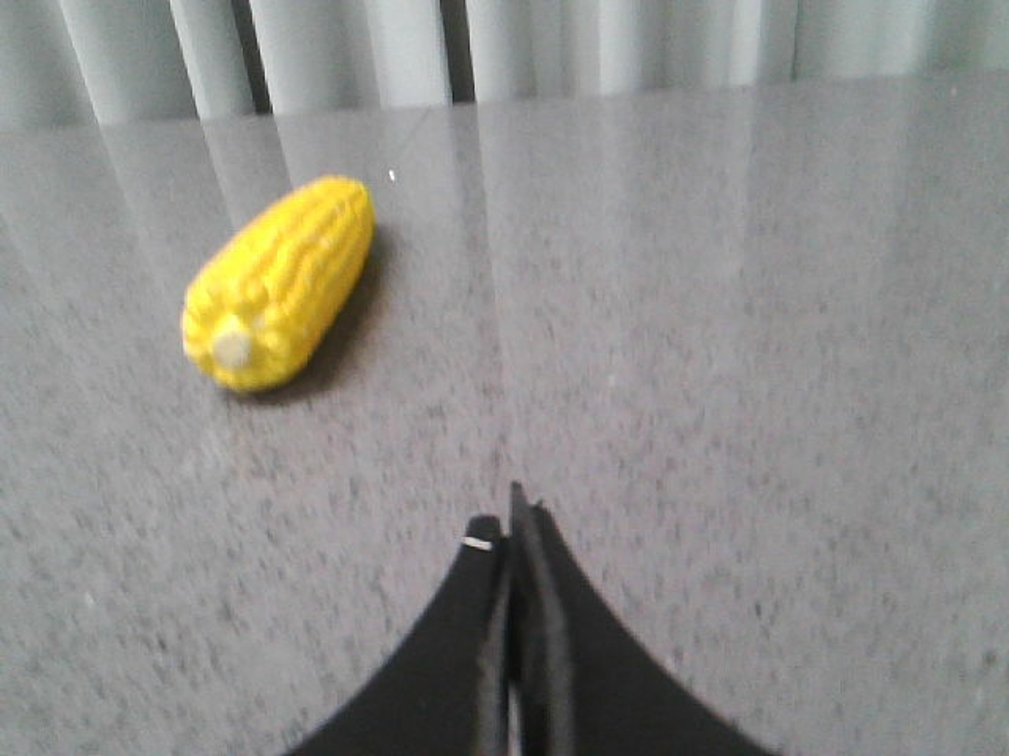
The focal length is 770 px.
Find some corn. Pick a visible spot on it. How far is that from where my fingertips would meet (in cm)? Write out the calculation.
Where the fingertips would meet: pixel (519, 572), depth: about 11.7 cm
Corn: pixel (264, 300), depth: about 27.7 cm
Forward = object depth - fingertip depth = 27.7 - 11.7 = 16.0 cm
Right of the fingertips: about -8.7 cm
Down from the fingertips: about -5.3 cm
Straight-line distance = sqrt(forward^2 + right^2 + down^2) = sqrt(16.0^2 + (-8.7)^2 + (-5.3)^2) = 19.0 cm
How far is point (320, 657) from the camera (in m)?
0.192
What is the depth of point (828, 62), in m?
0.684
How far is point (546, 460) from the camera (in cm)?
25.0
